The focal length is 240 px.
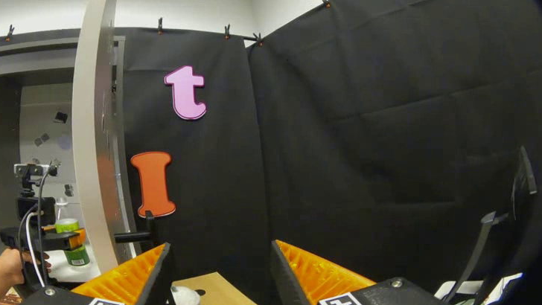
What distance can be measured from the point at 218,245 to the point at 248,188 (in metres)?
0.330

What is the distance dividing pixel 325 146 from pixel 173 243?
77.9 centimetres

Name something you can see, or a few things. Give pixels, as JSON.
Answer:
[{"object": "dark stand", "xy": [475, 254]}, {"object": "bottle", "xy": [78, 257]}, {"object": "cabinet door", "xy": [97, 146]}]

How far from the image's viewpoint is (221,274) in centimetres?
99.7

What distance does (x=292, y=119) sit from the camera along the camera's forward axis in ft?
3.494

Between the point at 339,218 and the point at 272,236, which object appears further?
the point at 272,236

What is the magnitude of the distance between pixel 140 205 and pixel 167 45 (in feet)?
2.642

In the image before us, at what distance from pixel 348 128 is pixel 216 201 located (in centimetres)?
64.6

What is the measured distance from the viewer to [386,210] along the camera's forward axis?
78.3 centimetres

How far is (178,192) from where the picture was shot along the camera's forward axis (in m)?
0.906

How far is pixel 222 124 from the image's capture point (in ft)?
3.435

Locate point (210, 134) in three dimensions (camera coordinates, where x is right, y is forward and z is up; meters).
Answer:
(-0.261, 1.007, 0.089)

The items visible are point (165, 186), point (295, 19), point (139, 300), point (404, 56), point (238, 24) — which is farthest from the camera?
point (238, 24)

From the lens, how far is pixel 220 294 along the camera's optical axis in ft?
2.492

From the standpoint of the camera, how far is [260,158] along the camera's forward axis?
45.38 inches

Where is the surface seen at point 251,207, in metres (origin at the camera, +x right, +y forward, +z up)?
(-0.085, 1.102, -0.297)

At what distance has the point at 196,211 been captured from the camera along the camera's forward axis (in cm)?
94.8

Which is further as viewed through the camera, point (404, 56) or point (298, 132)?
point (298, 132)
